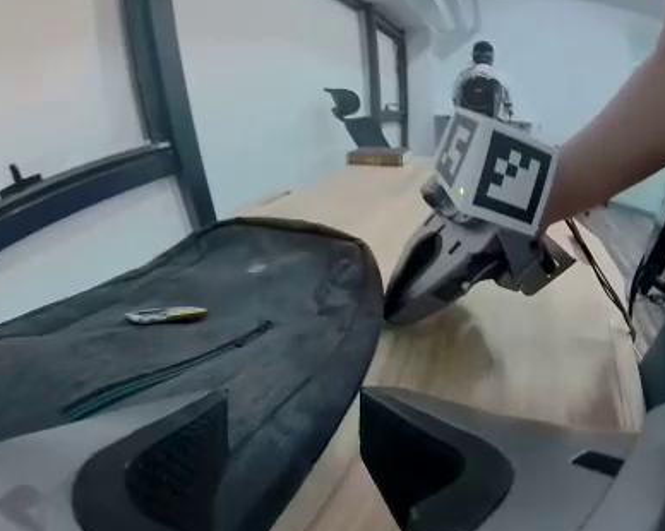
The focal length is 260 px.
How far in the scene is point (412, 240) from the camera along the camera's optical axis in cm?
26.4

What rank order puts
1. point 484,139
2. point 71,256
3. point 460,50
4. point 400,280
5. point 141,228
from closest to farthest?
point 484,139 → point 400,280 → point 71,256 → point 141,228 → point 460,50

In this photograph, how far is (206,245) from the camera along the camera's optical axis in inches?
13.36

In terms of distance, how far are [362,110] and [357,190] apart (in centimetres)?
146.9

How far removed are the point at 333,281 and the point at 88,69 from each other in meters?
0.838

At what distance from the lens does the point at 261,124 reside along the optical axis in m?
0.964

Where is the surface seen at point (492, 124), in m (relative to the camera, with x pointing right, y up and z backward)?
(0.106, 0.090, -0.146)

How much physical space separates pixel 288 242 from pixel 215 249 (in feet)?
0.355

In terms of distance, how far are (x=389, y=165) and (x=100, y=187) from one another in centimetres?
91.5

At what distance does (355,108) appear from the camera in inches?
53.28

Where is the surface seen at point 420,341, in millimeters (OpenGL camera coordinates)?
(85, -72, -240)

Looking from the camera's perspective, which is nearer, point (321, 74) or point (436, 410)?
point (436, 410)

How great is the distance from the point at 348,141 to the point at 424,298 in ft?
5.420

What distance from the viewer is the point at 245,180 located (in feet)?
3.143

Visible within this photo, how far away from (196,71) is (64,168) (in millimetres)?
513

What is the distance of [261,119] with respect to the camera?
95.4cm

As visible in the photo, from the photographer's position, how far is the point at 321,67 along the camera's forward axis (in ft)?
4.006

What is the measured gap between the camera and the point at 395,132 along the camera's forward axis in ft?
8.093

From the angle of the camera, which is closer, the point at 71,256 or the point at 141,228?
the point at 71,256

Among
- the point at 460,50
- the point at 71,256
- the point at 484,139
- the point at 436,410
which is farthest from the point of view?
the point at 460,50

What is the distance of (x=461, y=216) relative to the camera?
0.196 metres

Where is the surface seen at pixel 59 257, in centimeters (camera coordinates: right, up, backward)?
(-69.2, 2.0, -44.8)
